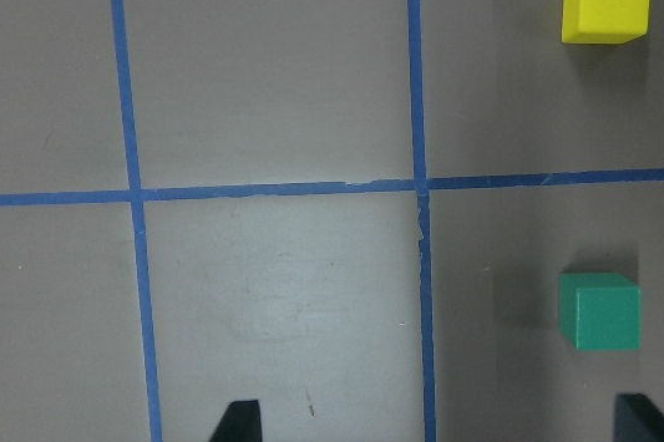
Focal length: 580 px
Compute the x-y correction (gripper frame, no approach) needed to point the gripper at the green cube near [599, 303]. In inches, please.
right: 5.9 inches, then down: 2.0 inches
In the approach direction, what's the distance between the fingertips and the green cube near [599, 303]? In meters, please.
about 0.279 meters
